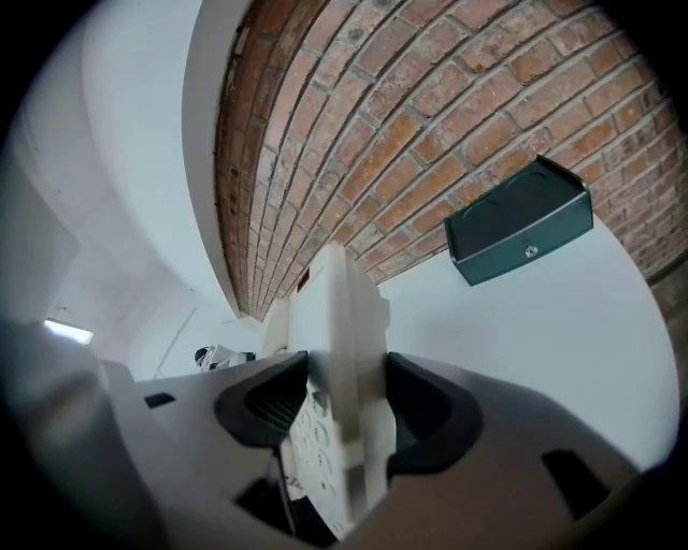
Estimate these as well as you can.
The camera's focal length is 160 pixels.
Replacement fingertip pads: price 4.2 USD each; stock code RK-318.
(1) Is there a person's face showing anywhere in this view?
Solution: No, there is no face in view.
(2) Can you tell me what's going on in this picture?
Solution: A gripper with black fingertips holds a pale, off-white object near a white surface, where a dark green box-like item sits by a brick wall.
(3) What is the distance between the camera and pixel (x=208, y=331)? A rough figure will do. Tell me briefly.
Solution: 203 cm or so.
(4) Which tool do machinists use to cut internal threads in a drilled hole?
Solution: A tap
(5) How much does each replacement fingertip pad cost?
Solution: Each replacement fingertip pad costs 4.2 USD.
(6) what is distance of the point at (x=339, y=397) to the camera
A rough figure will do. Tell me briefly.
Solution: 7 cm, roughly.
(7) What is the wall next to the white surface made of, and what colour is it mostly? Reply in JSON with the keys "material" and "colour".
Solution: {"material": "brick", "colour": "reddish-brown"}
